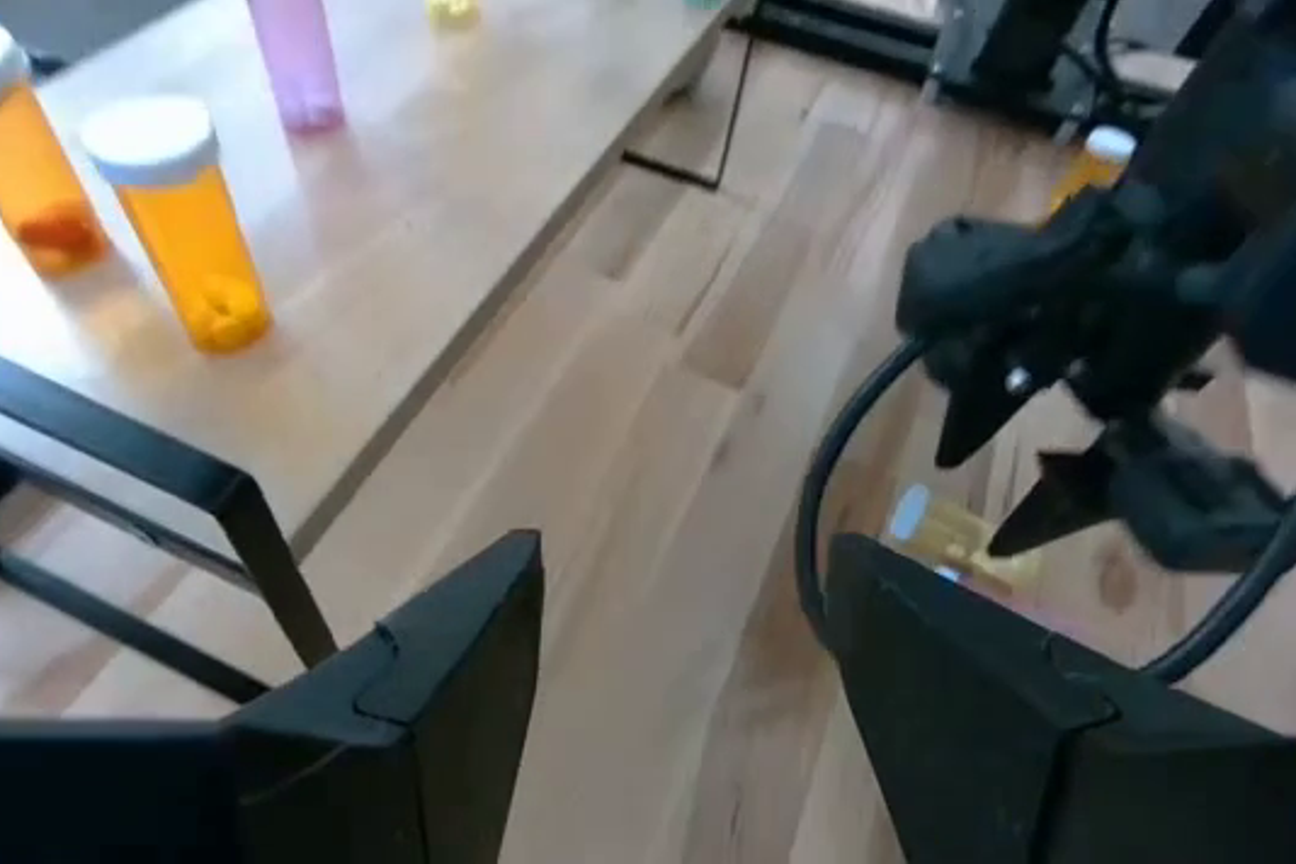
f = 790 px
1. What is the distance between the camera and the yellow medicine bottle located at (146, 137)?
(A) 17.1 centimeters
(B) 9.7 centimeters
(A) 17.1 centimeters
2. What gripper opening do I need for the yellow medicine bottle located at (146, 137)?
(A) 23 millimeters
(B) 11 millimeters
(A) 23 millimeters
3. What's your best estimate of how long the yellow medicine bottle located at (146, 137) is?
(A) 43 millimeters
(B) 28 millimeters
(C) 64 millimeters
(C) 64 millimeters
